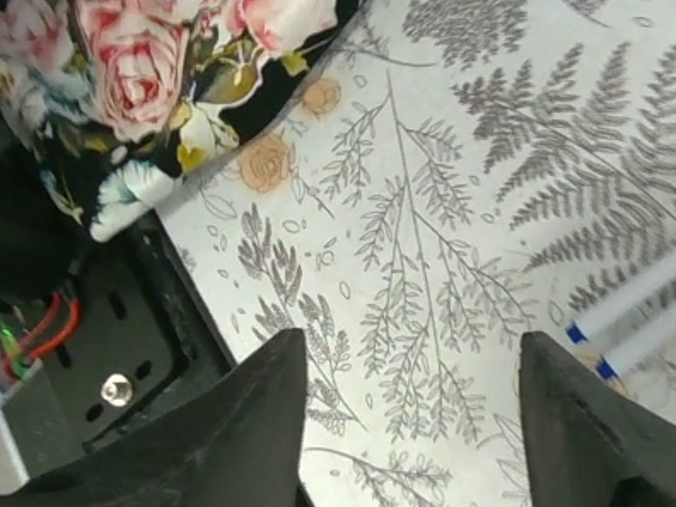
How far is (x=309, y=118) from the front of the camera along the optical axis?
1.104 feet

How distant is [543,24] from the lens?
290mm

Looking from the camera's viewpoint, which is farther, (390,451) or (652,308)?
(390,451)

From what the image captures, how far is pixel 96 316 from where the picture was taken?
1.204ft

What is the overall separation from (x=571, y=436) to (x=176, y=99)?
0.900ft

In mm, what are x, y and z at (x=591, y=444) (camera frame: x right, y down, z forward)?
(30, 23, 85)

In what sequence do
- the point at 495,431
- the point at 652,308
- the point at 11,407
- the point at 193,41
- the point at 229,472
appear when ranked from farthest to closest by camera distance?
the point at 11,407 > the point at 193,41 > the point at 495,431 > the point at 652,308 > the point at 229,472

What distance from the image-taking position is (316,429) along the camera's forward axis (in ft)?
1.029

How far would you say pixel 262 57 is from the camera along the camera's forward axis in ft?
1.029

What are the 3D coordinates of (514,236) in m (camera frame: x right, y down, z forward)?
(0.069, -0.007, 0.284)

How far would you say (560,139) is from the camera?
281 millimetres

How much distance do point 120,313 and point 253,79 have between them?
5.12 inches

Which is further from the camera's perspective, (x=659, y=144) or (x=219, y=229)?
(x=219, y=229)

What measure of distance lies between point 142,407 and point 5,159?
0.142 meters

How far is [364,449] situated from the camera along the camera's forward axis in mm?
302

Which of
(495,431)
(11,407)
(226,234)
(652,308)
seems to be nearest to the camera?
(652,308)

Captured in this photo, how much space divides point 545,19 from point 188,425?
247mm

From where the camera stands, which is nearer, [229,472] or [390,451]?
[229,472]

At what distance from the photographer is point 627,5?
0.275 meters

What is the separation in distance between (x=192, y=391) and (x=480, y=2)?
0.214 metres

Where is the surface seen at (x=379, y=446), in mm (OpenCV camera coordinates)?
(17, 78, 299)

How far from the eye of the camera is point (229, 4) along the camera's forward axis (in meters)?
0.320

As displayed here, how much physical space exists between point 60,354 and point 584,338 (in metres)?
0.250
